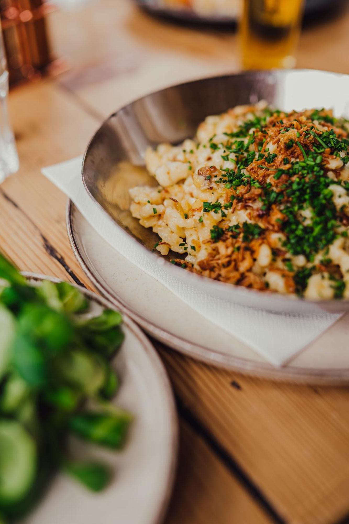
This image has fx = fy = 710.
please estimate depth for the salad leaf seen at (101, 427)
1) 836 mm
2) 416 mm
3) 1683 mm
2
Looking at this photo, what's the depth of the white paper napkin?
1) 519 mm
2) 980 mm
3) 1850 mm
1
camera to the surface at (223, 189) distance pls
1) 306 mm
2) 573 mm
2
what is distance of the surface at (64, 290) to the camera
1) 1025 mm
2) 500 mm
2
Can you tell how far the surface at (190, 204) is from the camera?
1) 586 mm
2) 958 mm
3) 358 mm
1
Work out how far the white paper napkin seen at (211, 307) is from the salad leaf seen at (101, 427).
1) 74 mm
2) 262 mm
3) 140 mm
3
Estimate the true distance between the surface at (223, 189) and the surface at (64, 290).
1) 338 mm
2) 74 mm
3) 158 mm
3
